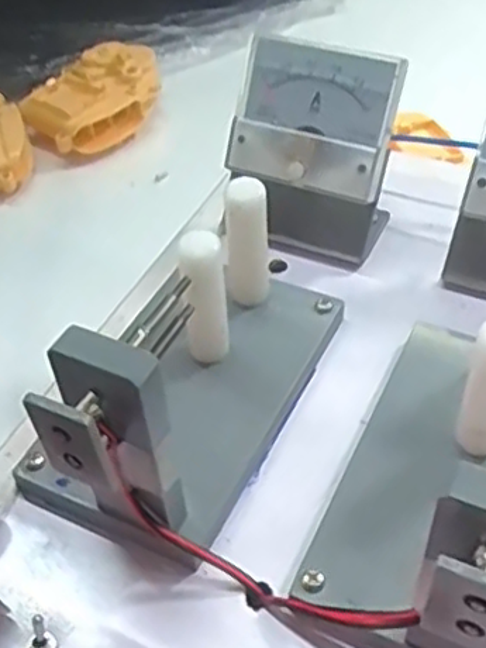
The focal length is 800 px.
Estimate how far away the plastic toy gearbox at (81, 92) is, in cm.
52.1
